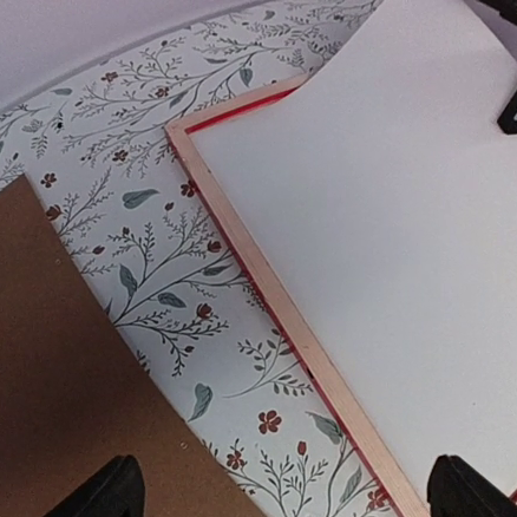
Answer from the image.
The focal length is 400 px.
1. What is the projected distance from the fingertips to the white sheet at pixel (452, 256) along the approach direction?
roughly 9.3 in
2. Does the end effector need a leftward or rightward shift to align with the white sheet?
right
